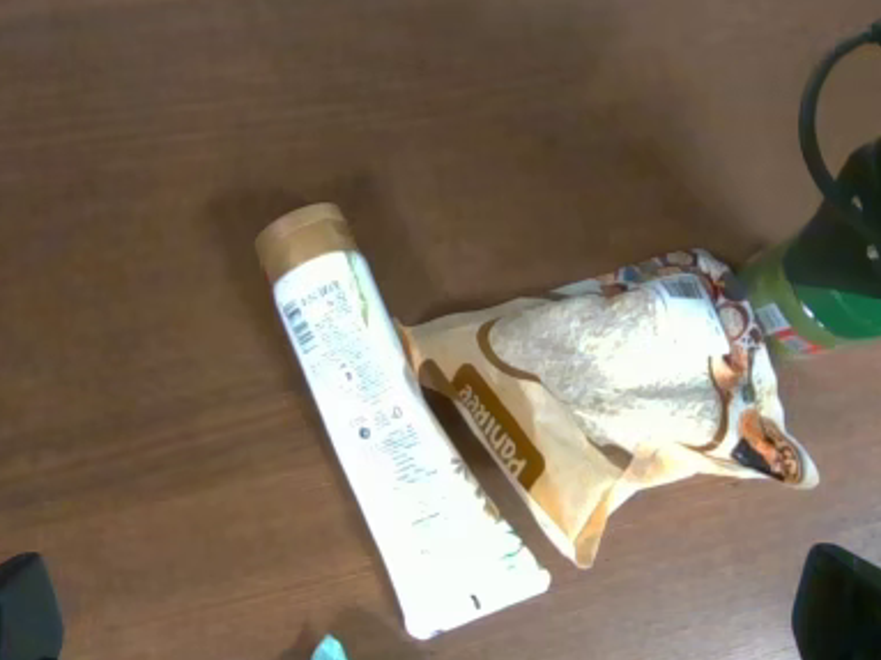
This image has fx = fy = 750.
The lateral shift required before the jaws line up with the white tube @ (463, 566) is 14 mm right.
Along the gripper's pointing direction, the white tube @ (463, 566) lies ahead of the fingertips by 184 mm.
The straight-line distance between the gripper tips and the packet @ (606, 380) is 304 mm.
